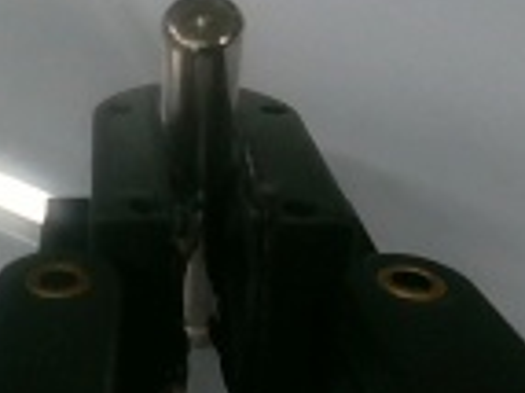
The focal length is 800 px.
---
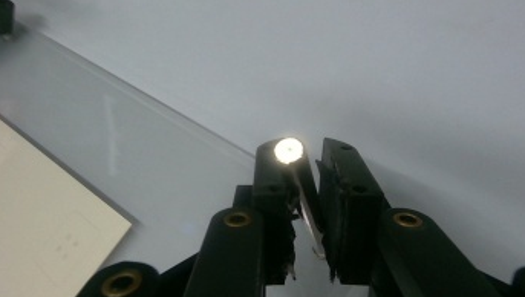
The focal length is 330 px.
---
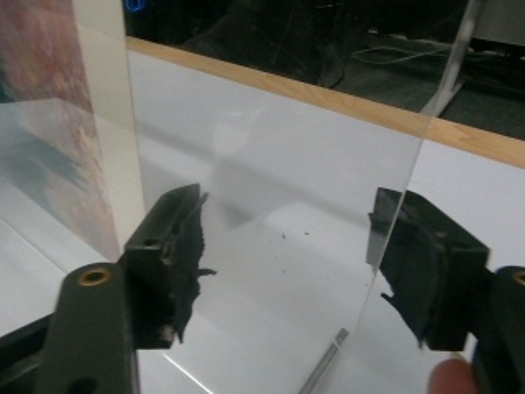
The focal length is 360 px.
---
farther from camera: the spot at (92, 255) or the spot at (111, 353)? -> Probably the spot at (92, 255).
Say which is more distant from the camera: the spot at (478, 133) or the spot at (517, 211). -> The more distant is the spot at (478, 133).
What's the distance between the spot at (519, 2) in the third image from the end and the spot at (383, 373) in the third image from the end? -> It's about 10.3 cm.
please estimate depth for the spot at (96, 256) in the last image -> 24.6 cm, roughly.
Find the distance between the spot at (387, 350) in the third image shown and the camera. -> 19.5 cm.
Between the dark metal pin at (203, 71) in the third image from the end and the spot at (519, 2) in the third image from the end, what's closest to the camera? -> That would be the dark metal pin at (203, 71) in the third image from the end.
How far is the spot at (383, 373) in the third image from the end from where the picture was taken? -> Depth: 6.8 cm.
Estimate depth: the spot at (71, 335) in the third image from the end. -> The camera is 6.6 cm from the spot at (71, 335) in the third image from the end.
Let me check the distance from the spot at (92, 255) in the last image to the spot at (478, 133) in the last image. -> approx 36.6 cm
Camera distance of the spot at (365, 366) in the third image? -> 19.0 cm from the camera.
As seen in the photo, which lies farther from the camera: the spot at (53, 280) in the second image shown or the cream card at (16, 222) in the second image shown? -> My answer is the cream card at (16, 222) in the second image shown.
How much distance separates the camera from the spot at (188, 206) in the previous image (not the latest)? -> I'd say 14.8 cm.
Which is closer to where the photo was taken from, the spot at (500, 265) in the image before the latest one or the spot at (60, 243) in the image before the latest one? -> It looks like the spot at (500, 265) in the image before the latest one is nearer.
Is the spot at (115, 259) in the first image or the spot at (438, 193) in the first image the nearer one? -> The spot at (115, 259) in the first image is nearer the lens.
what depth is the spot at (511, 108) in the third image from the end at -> 14.1 cm from the camera.
